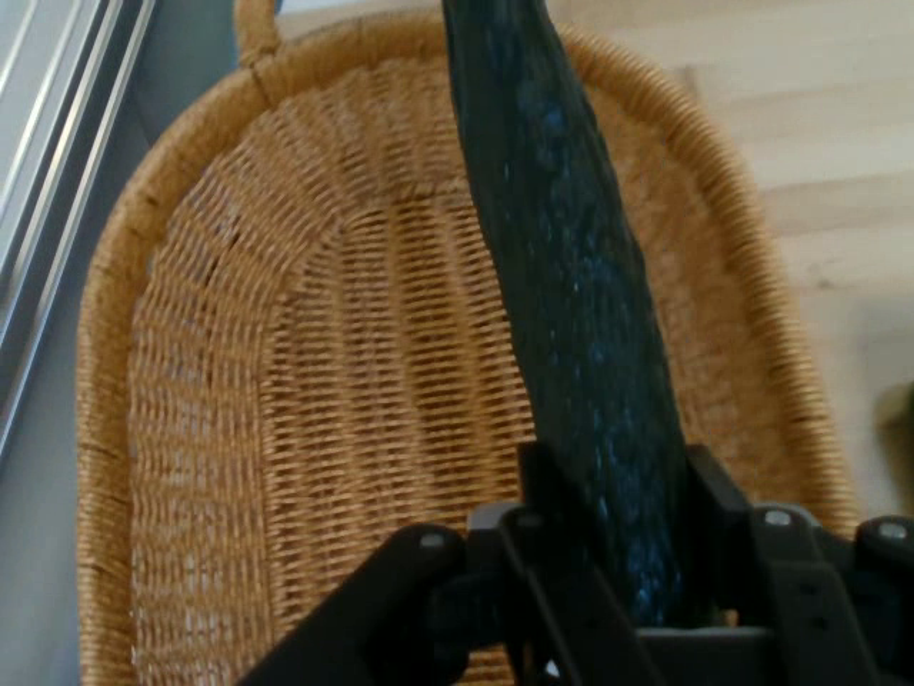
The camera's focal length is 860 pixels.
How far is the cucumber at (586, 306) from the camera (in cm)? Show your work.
Physical size ≈ 2.7 cm
Opposite edges: (512, 327), (647, 290)
Size in pixels = √((647 − 512)² + (327 − 290)²) = 140 px
Distance = focal length × physical size ÷ size in pixels = 860 × 2.7 ÷ 140 = 16.6 cm
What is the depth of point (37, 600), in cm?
47.9
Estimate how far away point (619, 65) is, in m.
0.340
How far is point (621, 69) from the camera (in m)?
0.340
